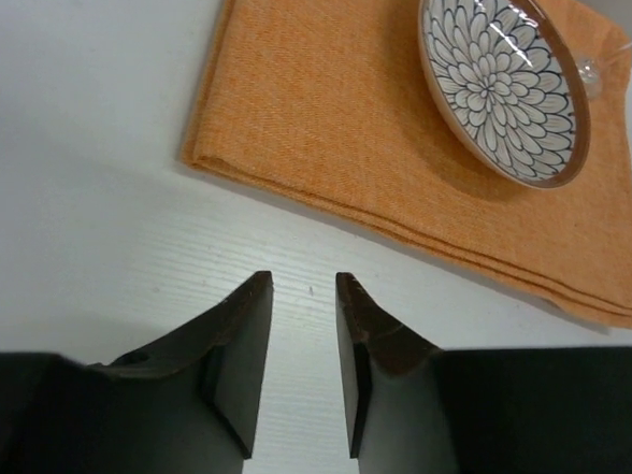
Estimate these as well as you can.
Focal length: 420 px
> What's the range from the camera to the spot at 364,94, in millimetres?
303 mm
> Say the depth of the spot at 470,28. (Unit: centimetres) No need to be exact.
37 cm
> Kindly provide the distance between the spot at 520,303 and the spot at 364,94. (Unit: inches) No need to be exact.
8 in
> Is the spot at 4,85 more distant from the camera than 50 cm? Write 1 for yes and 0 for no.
0
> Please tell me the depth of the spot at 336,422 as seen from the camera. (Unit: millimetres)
246 mm
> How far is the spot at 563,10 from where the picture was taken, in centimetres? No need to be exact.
47 cm
